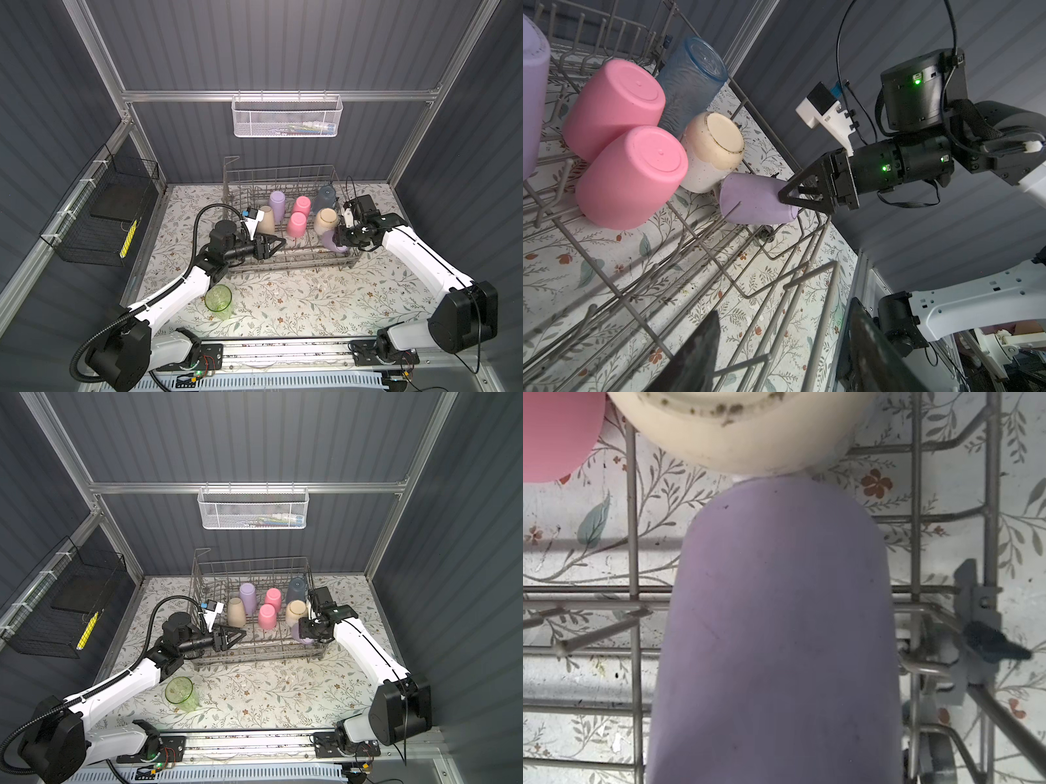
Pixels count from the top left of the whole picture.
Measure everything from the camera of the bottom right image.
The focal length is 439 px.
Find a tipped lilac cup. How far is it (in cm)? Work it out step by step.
Location: (773, 667)
Edges: (653, 703), (902, 725)
Size in pixels = sqrt((902 - 653)**2 + (725 - 703)**2) = 250 px
Real size ~ 6.0 cm
Distance from the camera = focal length * real size / size in pixels = 439 * 6.0 / 250 = 10.5 cm
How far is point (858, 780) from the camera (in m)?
0.089
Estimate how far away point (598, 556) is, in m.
0.252
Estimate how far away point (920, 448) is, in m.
0.222
